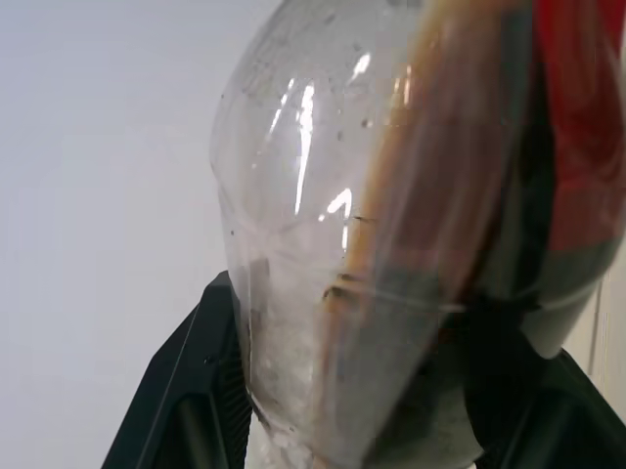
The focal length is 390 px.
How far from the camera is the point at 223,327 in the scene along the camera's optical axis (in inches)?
2.70

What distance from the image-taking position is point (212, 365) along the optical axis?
0.067 m

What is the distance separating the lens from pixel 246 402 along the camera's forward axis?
0.076 m

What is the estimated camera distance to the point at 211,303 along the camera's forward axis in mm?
70

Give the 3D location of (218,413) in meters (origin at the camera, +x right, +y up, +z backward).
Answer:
(-0.016, -0.031, -0.067)

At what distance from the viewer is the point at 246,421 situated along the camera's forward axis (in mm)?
79

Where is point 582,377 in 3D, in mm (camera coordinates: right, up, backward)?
(50, -26, -71)

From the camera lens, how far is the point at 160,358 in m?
0.070

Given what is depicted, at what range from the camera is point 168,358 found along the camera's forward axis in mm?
70

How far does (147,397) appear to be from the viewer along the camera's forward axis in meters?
0.062

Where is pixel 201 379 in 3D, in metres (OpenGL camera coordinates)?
(-0.019, -0.025, -0.065)

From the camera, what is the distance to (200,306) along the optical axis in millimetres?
73
